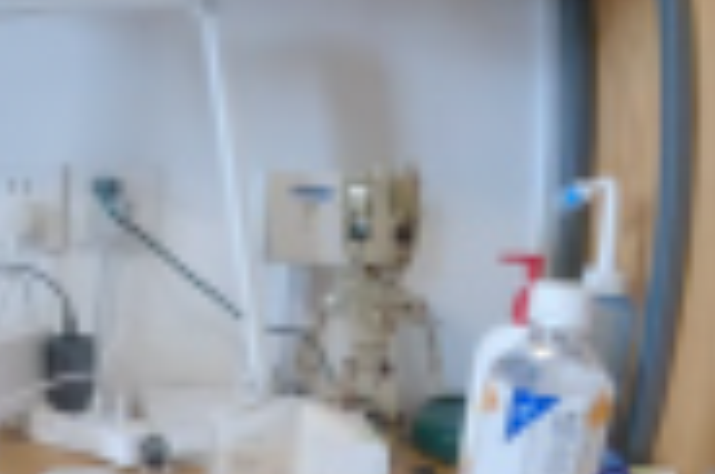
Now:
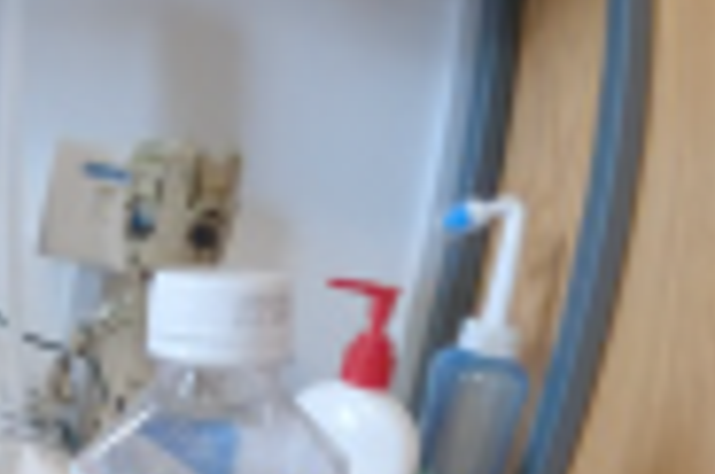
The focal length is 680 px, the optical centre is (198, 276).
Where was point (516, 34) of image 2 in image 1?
[591, 37]
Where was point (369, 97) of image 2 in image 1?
[486, 102]
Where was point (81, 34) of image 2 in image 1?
[262, 84]
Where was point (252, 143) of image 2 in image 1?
[405, 152]
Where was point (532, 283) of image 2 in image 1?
[627, 236]
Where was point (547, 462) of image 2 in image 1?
[655, 367]
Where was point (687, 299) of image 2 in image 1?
out of view
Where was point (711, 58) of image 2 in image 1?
out of view
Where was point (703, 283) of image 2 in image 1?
out of view
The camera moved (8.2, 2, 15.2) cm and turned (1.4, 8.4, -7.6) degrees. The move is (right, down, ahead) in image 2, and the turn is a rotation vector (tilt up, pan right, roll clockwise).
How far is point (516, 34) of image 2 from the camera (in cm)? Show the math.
Same point in image 1: (591, 37)
Lens distortion: too large to triangulate
Depth ≈ 49.9 cm
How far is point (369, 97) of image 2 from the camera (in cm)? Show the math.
Same point in image 1: (486, 102)
Lens distortion: too large to triangulate
Depth ≈ 54.2 cm
